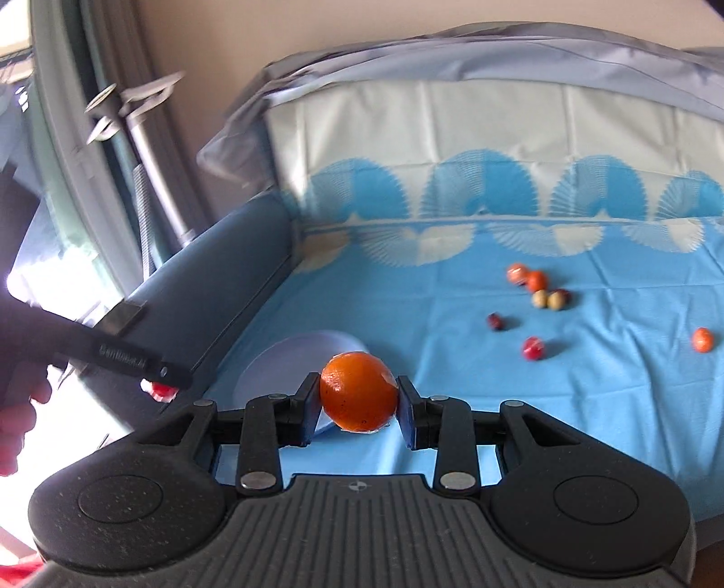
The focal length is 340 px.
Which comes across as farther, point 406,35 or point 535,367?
point 406,35

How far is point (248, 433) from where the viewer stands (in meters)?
0.076

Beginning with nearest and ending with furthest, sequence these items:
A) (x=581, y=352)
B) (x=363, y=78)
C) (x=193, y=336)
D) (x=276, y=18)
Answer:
1. (x=581, y=352)
2. (x=193, y=336)
3. (x=363, y=78)
4. (x=276, y=18)

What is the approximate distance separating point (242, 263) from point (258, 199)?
25.8 centimetres

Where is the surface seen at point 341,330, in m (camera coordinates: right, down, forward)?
(-0.031, 0.045, 0.571)

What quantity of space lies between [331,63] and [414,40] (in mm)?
208

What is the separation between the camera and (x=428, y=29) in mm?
642

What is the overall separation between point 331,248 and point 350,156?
230 millimetres

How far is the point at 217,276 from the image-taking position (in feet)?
1.961

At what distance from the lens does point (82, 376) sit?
35.0 centimetres

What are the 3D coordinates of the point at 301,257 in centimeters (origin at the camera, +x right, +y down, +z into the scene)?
(-14.6, -11.4, 83.1)

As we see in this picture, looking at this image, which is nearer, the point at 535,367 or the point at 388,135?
the point at 535,367

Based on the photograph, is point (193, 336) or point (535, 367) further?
point (193, 336)

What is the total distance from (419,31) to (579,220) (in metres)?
0.617

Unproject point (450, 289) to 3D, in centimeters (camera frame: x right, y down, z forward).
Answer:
(16.0, -2.4, 58.5)

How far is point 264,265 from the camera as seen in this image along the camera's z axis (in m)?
0.714

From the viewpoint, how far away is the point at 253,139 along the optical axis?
0.801 m

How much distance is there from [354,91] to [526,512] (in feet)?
2.701

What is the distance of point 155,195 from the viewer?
0.869 m

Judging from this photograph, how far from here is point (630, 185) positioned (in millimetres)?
563

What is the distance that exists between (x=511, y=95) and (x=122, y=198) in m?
1.163

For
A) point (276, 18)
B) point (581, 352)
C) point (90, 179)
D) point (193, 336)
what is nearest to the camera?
point (581, 352)

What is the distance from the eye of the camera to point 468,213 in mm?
731
